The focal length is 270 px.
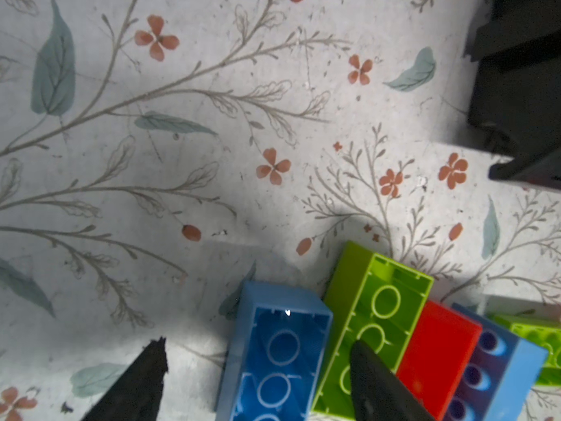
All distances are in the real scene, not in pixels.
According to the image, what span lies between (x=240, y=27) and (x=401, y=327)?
0.424ft

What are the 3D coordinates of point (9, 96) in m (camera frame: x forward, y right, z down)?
(0.082, -0.091, -0.036)

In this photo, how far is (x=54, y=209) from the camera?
0.300 ft

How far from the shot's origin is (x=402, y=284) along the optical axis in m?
0.122

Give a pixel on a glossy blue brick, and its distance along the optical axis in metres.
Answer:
(275, 379), 0.107 metres

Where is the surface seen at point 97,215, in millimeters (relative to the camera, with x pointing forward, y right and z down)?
(96, -68, 2)

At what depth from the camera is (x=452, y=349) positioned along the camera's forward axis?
11.6 cm

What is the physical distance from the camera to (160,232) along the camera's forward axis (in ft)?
0.342

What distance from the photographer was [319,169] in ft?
0.398

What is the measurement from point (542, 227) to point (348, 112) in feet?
0.443

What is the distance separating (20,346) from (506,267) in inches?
9.13

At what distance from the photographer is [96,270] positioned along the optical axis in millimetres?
99

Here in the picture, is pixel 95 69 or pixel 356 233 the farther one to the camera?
pixel 356 233

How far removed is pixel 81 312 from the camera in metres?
0.100

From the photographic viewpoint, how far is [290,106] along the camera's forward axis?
113 millimetres

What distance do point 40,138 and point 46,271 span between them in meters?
0.045

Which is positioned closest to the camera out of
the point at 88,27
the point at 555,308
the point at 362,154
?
the point at 88,27

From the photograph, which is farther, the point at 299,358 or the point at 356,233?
the point at 356,233
